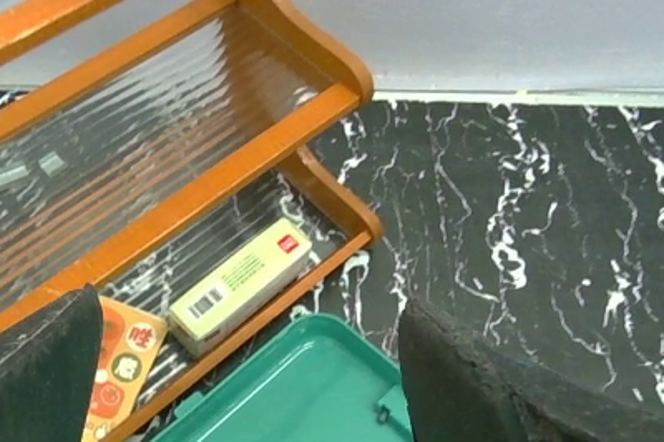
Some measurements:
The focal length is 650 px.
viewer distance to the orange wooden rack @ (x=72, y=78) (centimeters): 43
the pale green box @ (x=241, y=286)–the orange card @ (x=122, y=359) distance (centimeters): 11
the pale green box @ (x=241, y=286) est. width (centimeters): 4
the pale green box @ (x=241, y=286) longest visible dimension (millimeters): 119
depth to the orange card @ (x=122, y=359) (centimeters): 48
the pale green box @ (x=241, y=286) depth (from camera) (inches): 18
